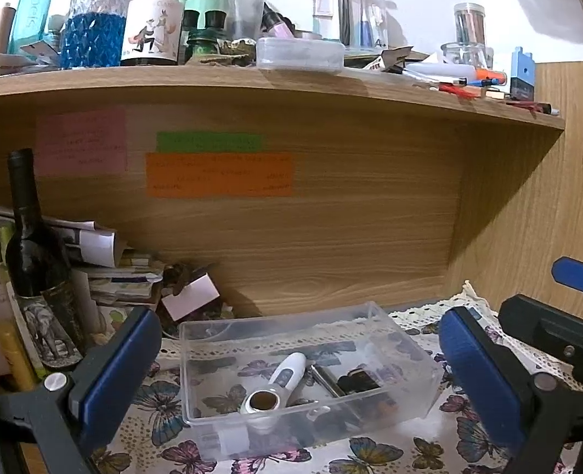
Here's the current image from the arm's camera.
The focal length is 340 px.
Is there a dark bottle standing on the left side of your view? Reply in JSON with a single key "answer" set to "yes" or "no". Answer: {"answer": "yes"}
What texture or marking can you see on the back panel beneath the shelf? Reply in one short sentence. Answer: The panel has a brown wood grain running across it.
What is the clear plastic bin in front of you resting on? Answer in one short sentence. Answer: It is resting on a light cloth with a flower pattern.
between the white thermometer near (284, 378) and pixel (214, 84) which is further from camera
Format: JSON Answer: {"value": "white thermometer near (284, 378)"}
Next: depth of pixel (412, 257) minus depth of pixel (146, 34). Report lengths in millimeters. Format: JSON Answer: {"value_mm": 364}
